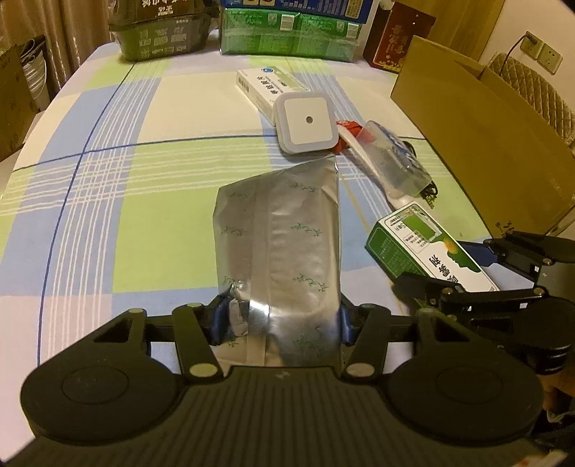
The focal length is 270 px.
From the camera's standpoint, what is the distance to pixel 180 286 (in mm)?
182

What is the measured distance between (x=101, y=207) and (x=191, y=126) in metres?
0.140

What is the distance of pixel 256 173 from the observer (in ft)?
0.843

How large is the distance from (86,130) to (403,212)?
375mm

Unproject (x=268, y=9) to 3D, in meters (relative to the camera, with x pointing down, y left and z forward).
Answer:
(-0.383, 0.024, 0.352)

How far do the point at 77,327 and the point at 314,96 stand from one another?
30.7 centimetres

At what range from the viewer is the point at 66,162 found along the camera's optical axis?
23.1 cm

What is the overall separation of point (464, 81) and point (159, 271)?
39.5cm

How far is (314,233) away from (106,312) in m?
0.158

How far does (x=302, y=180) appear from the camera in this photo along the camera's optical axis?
15.7 cm

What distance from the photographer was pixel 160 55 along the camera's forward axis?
1.257ft

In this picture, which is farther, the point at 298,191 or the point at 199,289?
the point at 199,289

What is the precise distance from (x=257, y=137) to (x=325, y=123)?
77 mm

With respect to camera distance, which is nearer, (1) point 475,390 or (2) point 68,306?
(1) point 475,390

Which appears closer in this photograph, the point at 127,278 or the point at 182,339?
the point at 182,339

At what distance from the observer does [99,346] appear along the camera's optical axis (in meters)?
0.059

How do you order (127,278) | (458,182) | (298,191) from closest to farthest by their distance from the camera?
(298,191) → (127,278) → (458,182)

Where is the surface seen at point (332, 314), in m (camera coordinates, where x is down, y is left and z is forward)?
(0.039, -0.023, 0.117)

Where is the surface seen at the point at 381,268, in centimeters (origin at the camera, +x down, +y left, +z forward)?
(3.3, -8.3, 21.5)

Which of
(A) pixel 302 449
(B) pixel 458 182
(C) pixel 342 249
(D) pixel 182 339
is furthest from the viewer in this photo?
(B) pixel 458 182

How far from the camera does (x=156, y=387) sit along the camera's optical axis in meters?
0.050

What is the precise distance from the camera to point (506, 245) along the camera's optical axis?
0.159 metres

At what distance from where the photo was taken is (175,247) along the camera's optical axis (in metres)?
0.199
